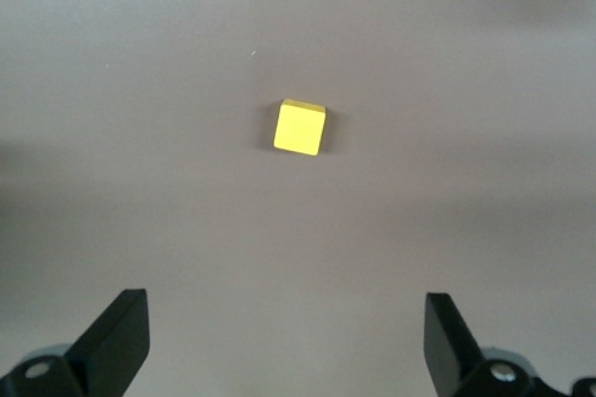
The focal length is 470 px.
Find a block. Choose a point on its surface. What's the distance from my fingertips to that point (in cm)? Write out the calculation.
Where the fingertips would meet: pixel (291, 304), depth ≈ 16.4 cm
Block: pixel (301, 119), depth ≈ 51.9 cm
Ahead = object depth - fingertip depth = 51.9 - 16.4 = 35.5 cm
Right of the fingertips ≈ -1.2 cm
Down from the fingertips ≈ -7.4 cm
Distance = √(ahead² + right² + down²) = √(35.5² + (-1.2)² + (-7.4)²) = 36.3 cm
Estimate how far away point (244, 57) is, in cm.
55.0
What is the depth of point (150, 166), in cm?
57.7
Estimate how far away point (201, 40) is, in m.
0.546
